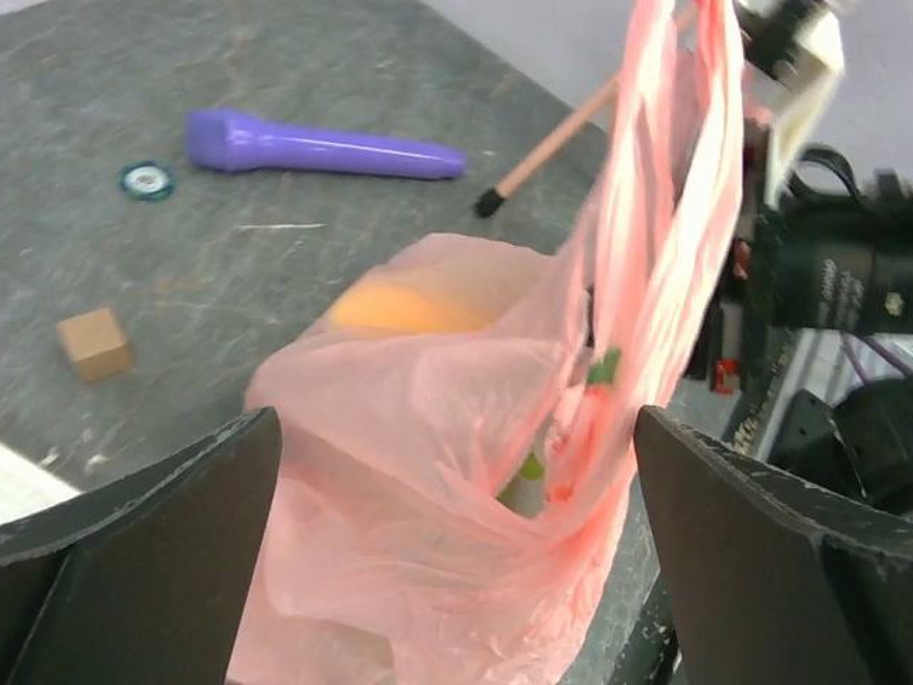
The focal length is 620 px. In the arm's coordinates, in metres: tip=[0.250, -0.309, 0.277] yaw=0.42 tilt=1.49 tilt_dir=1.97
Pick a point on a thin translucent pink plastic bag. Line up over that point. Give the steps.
Thin translucent pink plastic bag: pixel (422, 588)
Spot straight below the gripper: (341, 625)
Gap right in the picture ≈ 0.007 m
Gap up in the picture ≈ -0.023 m (measured parallel to the ground, though from here the point appears above the landing spot)
Picture right, in the arm's axes = (cos(yaw), sin(yaw)) = (cos(0.42), sin(0.42)) = (0.913, 0.408)
Picture up, in the arm's axes = (-sin(yaw), cos(yaw)) = (-0.408, 0.913)
Move = gap right · picture right + gap up · picture up = 0.007 · (0.913, 0.408) + (-0.023) · (-0.408, 0.913) = (0.016, -0.018) m
Target = tip + move = (0.250, -0.309) + (0.016, -0.018) = (0.266, -0.327) m
Length of the move = √(0.016² + (-0.018)²) = 0.024 m
Lined up already (within 0.02 m)? 0.024 ≥ 0.02, so no
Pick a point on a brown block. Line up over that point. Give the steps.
Brown block: pixel (92, 336)
Spot straight below the gripper: (341, 625)
Gap right in the picture ≈ -0.172 m
Gap up in the picture ≈ 0.148 m
Picture right, in the arm's axes = (cos(yaw), sin(yaw)) = (cos(0.42), sin(0.42)) = (0.913, 0.408)
Picture up, in the arm's axes = (-sin(yaw), cos(yaw)) = (-0.408, 0.913)
Move = gap right · picture right + gap up · picture up = -0.172 · (0.913, 0.408) + 0.148 · (-0.408, 0.913) = (-0.217, 0.065) m
Target = tip + move = (0.250, -0.309) + (-0.217, 0.065) = (0.033, -0.244) m
Length of the move = √((-0.217)² + 0.065²) = 0.227 m
Lined up already (within 0.02 m)? 0.227 ≥ 0.02, so no
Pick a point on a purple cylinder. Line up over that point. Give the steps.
Purple cylinder: pixel (234, 141)
Spot straight below the gripper: (341, 625)
Gap right in the picture ≈ -0.124 m
Gap up in the picture ≈ 0.327 m
Picture right, in the arm's axes = (cos(yaw), sin(yaw)) = (cos(0.42), sin(0.42)) = (0.913, 0.408)
Picture up, in the arm's axes = (-sin(yaw), cos(yaw)) = (-0.408, 0.913)
Move = gap right · picture right + gap up · picture up = -0.124 · (0.913, 0.408) + 0.327 · (-0.408, 0.913) = (-0.247, 0.248) m
Target = tip + move = (0.250, -0.309) + (-0.247, 0.248) = (0.003, -0.061) m
Length of the move = √((-0.247)² + 0.248²) = 0.350 m
Lined up already (within 0.02 m)? 0.350 ≥ 0.02, so no
